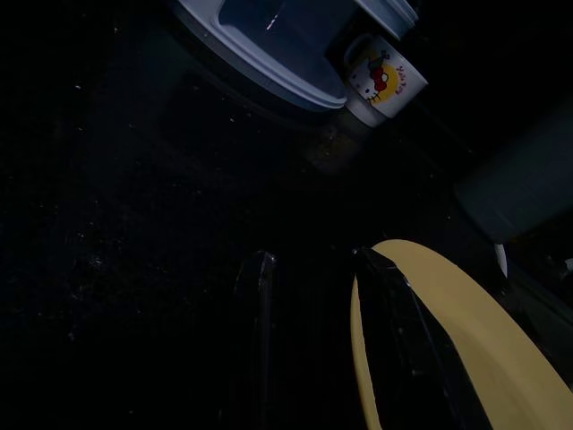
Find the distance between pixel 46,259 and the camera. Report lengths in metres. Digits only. 0.111
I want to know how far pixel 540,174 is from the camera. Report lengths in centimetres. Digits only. 44.4
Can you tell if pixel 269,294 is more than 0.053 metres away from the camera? yes
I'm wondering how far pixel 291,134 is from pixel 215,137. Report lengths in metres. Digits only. 0.087
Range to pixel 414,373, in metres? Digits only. 0.065
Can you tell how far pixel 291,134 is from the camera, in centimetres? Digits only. 29.8
